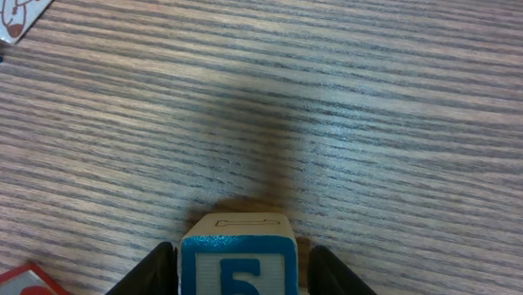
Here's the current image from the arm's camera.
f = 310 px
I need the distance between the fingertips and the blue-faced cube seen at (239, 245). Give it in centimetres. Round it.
about 2 centimeters
